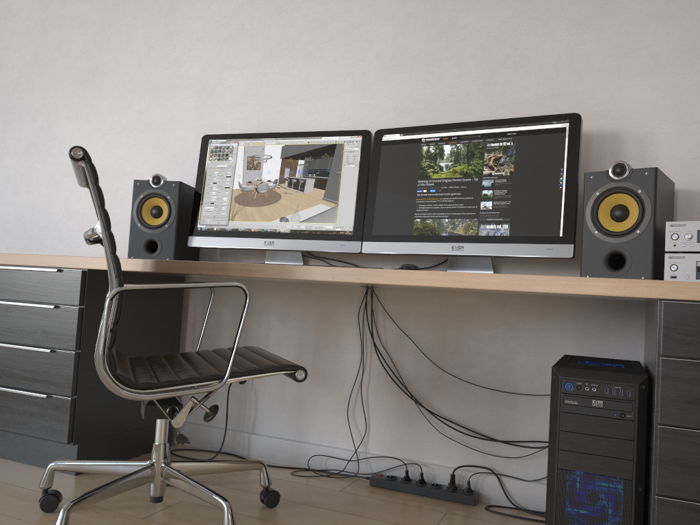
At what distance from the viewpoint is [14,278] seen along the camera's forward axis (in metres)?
2.20

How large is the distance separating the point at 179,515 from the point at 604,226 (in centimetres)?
149

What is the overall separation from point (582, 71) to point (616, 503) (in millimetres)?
1371

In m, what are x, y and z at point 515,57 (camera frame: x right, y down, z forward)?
(0.58, -0.72, 2.14)

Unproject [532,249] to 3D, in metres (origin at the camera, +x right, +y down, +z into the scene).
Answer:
(0.57, -0.04, 1.88)

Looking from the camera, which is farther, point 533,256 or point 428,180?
point 428,180

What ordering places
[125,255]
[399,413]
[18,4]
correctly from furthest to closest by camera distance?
[18,4], [125,255], [399,413]

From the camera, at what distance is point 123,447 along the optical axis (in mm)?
2272

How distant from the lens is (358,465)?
2.20 meters

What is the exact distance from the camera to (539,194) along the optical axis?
1902 mm

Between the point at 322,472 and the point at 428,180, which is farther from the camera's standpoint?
the point at 322,472

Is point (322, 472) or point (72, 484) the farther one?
point (322, 472)

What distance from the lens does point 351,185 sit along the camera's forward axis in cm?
221

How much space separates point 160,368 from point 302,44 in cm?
147

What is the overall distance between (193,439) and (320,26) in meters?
1.78

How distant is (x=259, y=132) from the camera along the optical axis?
254cm

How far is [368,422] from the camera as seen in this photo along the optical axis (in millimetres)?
2252

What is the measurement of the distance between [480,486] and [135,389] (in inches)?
48.1

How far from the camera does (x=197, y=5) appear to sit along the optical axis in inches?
107

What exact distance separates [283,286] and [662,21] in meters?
1.62

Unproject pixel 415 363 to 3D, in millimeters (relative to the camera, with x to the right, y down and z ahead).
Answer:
(239, 365, 2197)

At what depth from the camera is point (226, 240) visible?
2.33 m

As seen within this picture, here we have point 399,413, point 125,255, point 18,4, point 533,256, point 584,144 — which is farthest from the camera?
point 18,4
